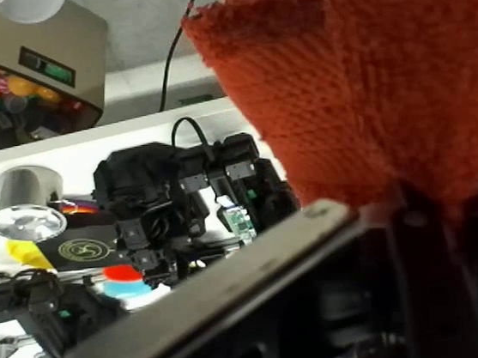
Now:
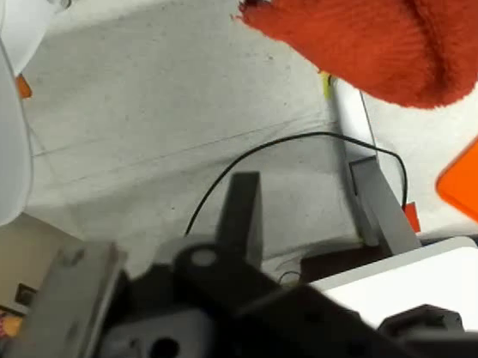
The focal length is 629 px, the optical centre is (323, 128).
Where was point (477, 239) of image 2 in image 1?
out of view
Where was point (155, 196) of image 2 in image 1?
out of view
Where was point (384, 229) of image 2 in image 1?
hidden
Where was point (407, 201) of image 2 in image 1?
out of view
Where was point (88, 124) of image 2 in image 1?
out of view
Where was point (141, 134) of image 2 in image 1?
out of view
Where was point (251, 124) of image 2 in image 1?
out of view
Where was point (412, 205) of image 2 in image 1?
out of view
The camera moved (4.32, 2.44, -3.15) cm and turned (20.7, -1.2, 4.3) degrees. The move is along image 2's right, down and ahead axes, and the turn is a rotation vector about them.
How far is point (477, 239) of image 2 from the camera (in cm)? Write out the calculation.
Match in image 1: out of view, so can't triangulate
Depth ≈ 169.1 cm
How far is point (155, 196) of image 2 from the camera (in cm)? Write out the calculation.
Match in image 1: out of view, so can't triangulate
Depth ≈ 141.0 cm
